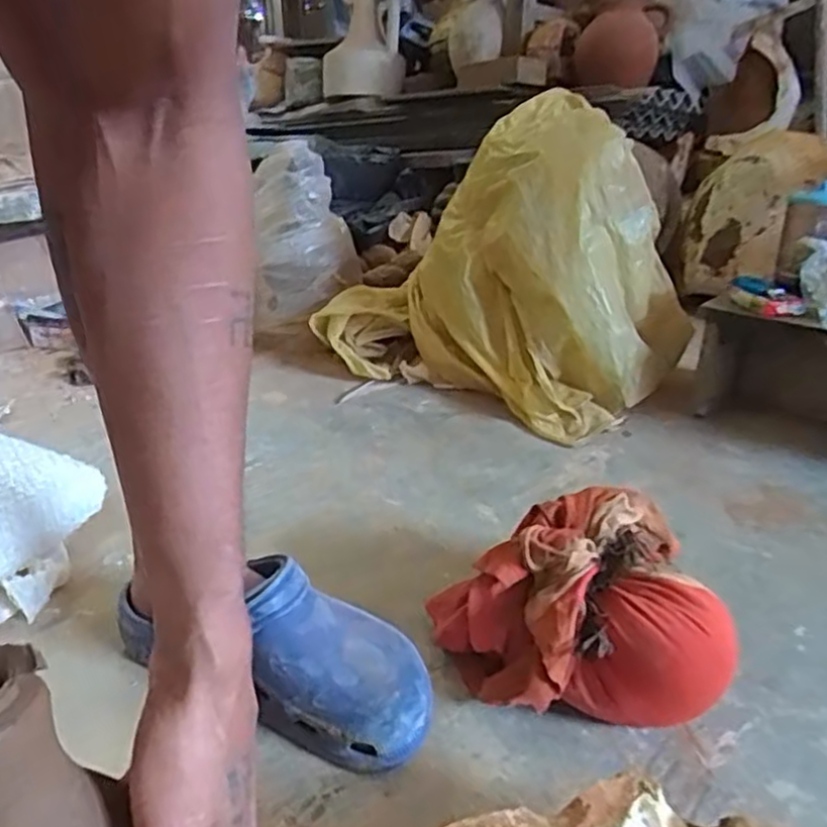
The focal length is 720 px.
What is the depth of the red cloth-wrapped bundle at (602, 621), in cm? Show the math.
Edges: (426, 610), (729, 611)
Real size ≈ 22.6 cm
Apparent size = √((729 − 426)² + (611 − 610)²) = 303 px
Distance = focal length × real size ÷ apparent size = 720 × 22.6 ÷ 303 = 53.7 cm
